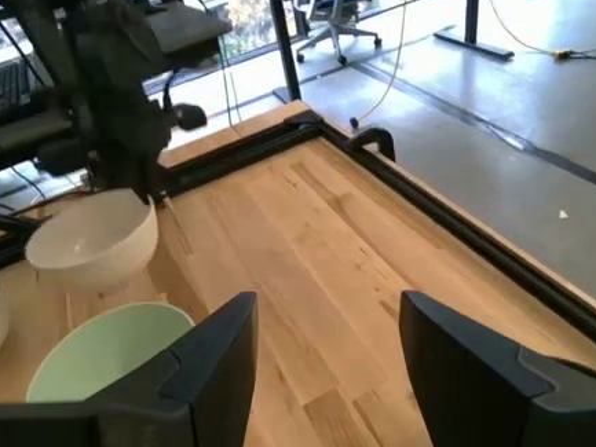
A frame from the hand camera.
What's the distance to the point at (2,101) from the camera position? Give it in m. It's about 1.116 meters away.
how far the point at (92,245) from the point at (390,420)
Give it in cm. roughly 40.9 centimeters
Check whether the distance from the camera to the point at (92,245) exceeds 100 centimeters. No
